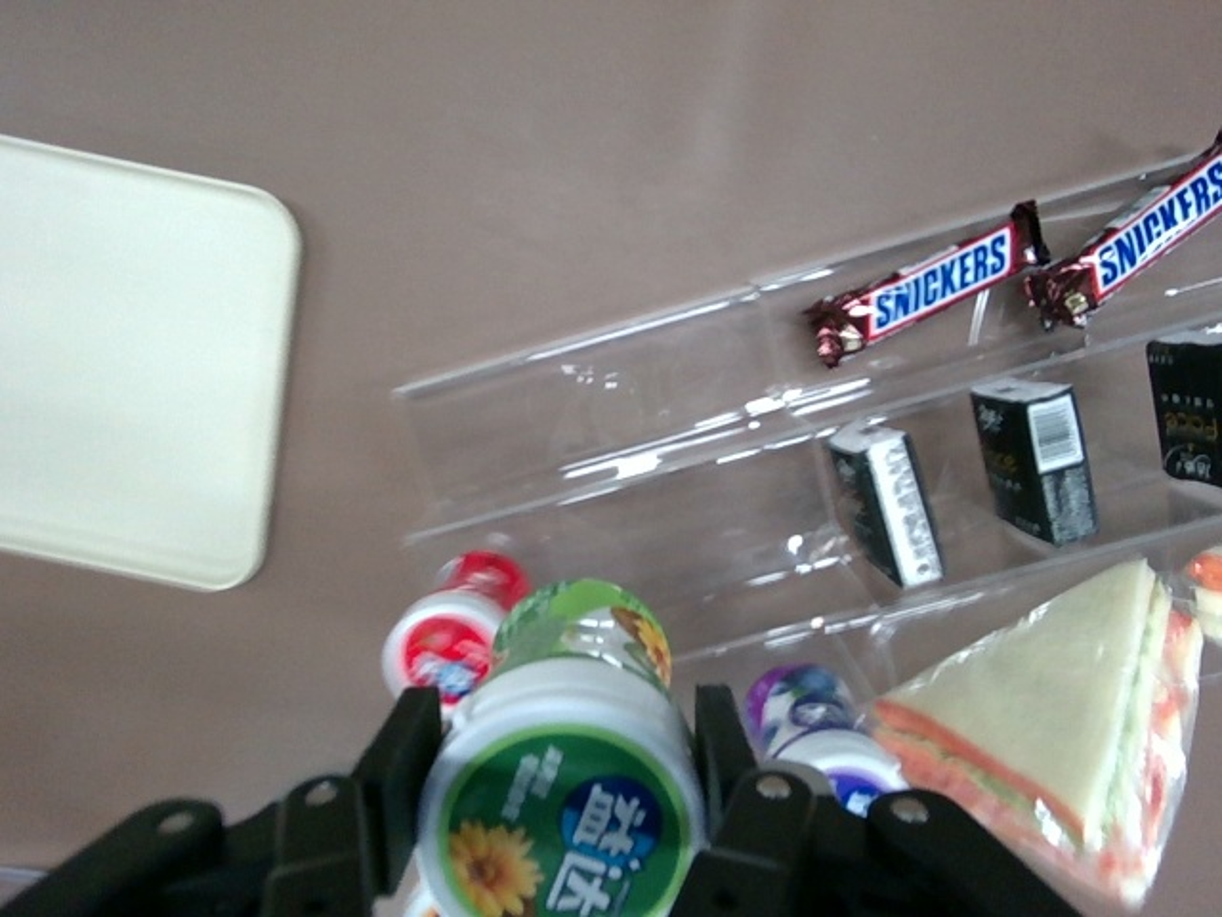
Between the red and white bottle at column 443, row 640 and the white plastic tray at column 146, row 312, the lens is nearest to the red and white bottle.
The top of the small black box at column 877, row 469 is 0.142m above the table.
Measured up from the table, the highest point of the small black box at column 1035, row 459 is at 0.141m.
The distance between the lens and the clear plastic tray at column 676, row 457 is 0.481m.
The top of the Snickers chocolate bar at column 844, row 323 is 0.049m above the table.
